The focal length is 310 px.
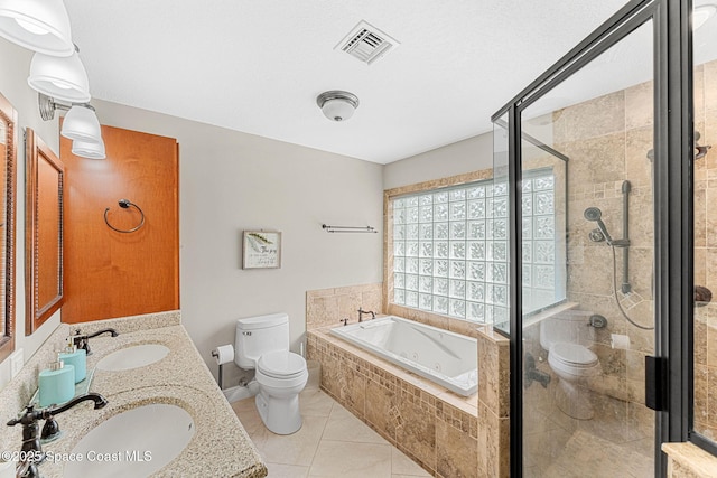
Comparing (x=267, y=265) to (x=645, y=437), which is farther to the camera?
(x=267, y=265)

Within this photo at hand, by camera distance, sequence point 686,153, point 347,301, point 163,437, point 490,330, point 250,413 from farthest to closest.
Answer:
point 347,301 → point 250,413 → point 490,330 → point 163,437 → point 686,153

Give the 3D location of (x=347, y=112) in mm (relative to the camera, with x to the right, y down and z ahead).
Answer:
(-74, -886, 2170)

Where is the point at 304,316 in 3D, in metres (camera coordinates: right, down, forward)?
(-0.57, 0.81, 3.23)

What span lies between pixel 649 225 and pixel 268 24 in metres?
1.71

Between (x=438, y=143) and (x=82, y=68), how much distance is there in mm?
2846

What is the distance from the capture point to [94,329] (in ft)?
6.22

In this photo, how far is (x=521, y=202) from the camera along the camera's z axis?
1.54 metres

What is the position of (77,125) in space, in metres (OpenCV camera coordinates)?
(-1.19, -0.48, 1.32)

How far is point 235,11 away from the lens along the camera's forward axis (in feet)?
4.53

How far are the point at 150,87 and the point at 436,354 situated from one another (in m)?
3.23

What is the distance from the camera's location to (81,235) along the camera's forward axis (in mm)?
1864

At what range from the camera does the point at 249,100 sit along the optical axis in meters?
2.23

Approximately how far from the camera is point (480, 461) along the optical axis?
1.68 metres

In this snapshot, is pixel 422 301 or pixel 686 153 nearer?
pixel 686 153

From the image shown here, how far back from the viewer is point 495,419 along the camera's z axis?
1551mm

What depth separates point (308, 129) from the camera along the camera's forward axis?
9.12 feet

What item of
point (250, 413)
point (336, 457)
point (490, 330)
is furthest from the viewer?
point (250, 413)

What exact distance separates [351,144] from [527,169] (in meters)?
2.03

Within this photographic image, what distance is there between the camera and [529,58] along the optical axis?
171cm

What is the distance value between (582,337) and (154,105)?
3.01 meters

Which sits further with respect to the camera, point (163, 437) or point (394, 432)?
point (394, 432)

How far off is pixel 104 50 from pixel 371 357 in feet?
8.58
